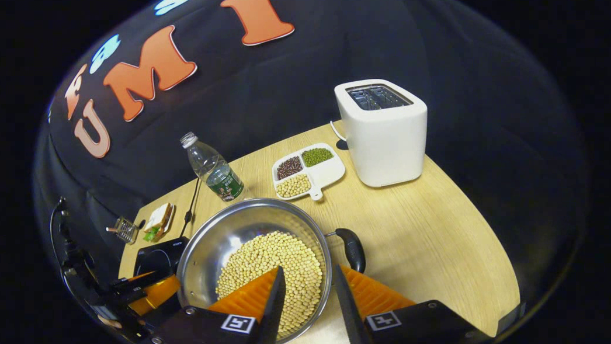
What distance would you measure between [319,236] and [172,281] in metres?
0.236

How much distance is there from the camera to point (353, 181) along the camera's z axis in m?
0.343

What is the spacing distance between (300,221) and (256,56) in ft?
1.684

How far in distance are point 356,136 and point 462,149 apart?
0.450 m

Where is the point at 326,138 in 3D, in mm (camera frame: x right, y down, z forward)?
(58, -103, 498)

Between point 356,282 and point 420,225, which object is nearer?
point 356,282

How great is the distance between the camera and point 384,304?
2.87 inches

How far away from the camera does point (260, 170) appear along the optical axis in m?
0.480

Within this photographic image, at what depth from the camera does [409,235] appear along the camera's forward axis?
22.8 centimetres

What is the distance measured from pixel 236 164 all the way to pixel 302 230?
39.0 centimetres

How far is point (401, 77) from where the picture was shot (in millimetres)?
493

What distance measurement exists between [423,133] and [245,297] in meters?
0.291

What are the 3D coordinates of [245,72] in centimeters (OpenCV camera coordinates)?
(-17.6, -34.0, 45.8)

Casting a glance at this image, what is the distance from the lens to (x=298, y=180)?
1.217 feet

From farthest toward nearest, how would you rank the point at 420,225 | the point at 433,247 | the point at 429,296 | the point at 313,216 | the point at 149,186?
the point at 149,186 > the point at 313,216 > the point at 420,225 > the point at 433,247 > the point at 429,296

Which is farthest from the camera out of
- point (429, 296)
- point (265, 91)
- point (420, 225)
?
point (265, 91)

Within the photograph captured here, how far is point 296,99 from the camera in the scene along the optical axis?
1.826ft

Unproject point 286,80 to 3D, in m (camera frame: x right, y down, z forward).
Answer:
(-0.057, -0.318, 0.507)

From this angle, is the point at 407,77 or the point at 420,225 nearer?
the point at 420,225

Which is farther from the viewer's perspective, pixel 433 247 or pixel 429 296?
pixel 433 247

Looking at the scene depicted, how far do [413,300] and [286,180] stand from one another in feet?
1.094

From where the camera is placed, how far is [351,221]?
28.0cm

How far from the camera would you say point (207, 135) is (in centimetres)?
56.8
